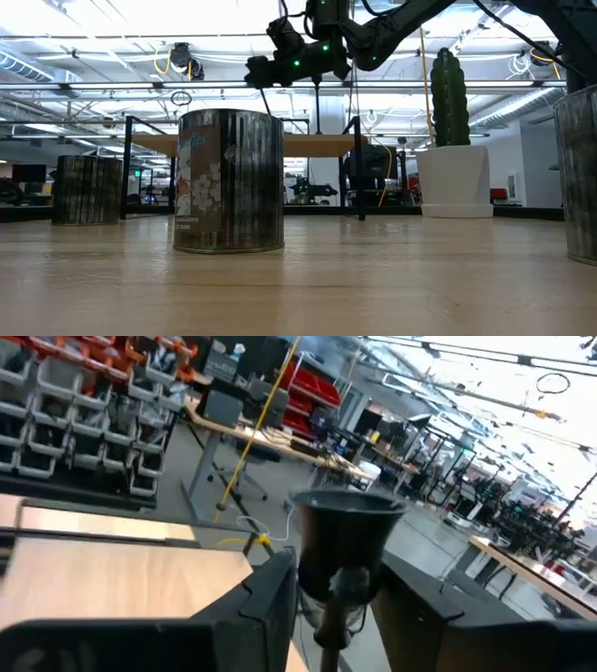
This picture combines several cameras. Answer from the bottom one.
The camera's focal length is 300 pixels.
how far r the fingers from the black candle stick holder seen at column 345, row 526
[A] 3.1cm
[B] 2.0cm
A
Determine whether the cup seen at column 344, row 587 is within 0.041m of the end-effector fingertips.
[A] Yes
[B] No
A
